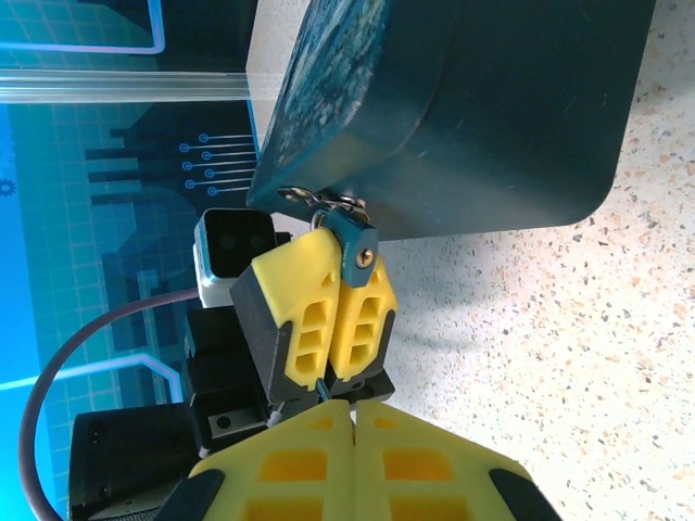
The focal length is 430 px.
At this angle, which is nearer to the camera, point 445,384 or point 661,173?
point 661,173

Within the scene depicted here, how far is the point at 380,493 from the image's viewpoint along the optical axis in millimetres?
59

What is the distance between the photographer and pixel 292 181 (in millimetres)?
168

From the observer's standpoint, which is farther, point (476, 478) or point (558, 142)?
point (558, 142)

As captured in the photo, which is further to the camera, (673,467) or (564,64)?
(673,467)

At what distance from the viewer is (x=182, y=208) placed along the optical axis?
802mm

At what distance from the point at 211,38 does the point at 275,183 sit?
69.0 cm

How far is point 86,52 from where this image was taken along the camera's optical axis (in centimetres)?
70.6

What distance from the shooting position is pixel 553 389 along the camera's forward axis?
0.204m

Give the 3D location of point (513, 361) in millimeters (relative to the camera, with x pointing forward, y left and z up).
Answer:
(229, -89, -53)

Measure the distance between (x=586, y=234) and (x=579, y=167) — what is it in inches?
2.59

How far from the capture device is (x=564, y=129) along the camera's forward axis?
0.374ft

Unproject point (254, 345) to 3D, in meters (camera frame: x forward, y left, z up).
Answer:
(0.182, 0.040, -0.035)

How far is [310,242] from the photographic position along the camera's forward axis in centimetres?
17.0

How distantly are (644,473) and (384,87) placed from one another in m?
0.178

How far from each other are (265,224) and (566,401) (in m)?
0.184

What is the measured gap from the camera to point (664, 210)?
14.6 cm
